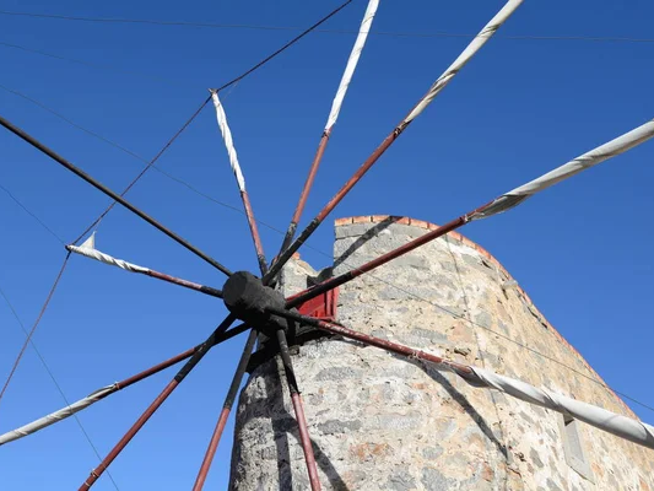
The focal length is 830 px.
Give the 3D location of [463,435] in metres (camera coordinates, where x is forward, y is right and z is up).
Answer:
(5.11, 0.84, -1.17)

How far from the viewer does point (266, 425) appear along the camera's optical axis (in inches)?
219

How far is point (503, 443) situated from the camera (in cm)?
515

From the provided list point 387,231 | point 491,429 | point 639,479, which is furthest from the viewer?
point 639,479

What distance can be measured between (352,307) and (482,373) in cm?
118

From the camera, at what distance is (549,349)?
6.83m

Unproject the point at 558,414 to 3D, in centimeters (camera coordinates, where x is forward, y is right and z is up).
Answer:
(602, 169, -123)

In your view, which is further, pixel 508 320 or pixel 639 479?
pixel 639 479

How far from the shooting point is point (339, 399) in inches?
212

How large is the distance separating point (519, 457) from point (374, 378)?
1.03m

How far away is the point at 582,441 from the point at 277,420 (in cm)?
242

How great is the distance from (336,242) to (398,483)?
1.94 m

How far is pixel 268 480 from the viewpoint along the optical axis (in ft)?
17.4

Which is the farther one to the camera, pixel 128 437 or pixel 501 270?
pixel 501 270

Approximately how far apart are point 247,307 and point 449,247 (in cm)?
168

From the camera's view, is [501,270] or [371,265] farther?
[501,270]

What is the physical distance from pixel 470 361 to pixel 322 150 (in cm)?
193

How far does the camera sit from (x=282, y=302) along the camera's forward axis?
18.4 ft

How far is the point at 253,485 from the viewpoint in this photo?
17.7ft

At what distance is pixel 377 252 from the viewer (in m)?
6.05

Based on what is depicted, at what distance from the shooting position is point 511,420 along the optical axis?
17.5 ft

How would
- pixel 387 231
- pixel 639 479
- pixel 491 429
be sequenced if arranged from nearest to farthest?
pixel 491 429 → pixel 387 231 → pixel 639 479

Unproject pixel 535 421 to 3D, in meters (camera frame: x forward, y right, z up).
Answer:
(5.55, 1.40, -1.18)
